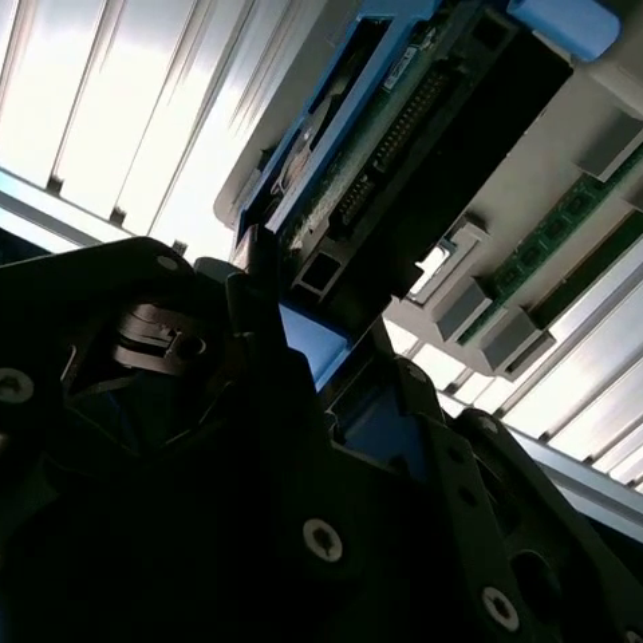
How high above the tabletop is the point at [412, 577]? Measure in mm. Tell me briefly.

It's 245 millimeters up.

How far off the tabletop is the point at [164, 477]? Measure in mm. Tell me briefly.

It's 242 millimeters up.

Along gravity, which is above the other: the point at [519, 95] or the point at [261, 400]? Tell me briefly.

The point at [261, 400] is higher.

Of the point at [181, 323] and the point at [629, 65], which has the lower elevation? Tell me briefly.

It's the point at [629, 65].

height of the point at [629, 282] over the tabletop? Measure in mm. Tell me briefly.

Its height is 0 millimeters.

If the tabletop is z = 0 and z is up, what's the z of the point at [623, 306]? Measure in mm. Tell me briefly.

Its height is 0 millimeters.

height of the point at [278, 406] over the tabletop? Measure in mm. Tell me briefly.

It's 228 millimeters up.

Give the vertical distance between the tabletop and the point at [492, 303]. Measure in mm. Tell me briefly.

It's 29 millimeters up.

